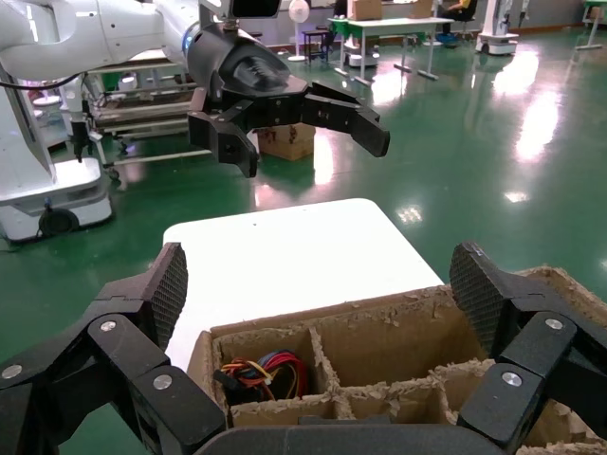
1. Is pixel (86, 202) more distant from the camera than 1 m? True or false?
True.
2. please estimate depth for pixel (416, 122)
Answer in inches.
The camera is 147.1 in from pixel (416, 122).
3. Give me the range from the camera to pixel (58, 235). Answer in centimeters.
Pixel (58, 235) sits about 241.5 cm away.
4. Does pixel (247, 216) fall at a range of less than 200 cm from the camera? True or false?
True.
